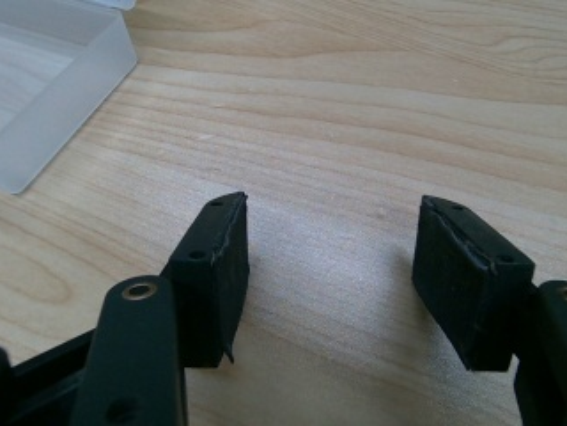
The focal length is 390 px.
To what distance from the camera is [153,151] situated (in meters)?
0.131

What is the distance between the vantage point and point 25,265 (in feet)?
0.367

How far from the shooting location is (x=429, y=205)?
0.088 m

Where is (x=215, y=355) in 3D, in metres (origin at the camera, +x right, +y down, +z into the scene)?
(-0.013, 0.027, 0.074)

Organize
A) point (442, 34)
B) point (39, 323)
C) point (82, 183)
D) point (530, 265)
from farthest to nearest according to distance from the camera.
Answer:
point (442, 34)
point (82, 183)
point (39, 323)
point (530, 265)

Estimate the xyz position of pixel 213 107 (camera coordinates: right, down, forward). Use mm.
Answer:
(-25, -38, 140)

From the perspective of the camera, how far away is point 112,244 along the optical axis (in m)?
0.114

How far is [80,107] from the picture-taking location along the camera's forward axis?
5.28 inches

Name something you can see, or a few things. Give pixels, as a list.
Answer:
- clear plastic box [20, 84]

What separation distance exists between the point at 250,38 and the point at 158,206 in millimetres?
84

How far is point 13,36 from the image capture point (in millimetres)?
162

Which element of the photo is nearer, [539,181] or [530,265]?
[530,265]

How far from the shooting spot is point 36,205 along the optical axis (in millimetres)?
122

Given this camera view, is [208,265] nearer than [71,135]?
Yes

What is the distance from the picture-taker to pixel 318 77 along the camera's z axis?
0.482ft

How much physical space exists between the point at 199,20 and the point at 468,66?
11.3 cm

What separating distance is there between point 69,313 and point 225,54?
108mm

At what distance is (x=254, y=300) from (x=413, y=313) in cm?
4.3
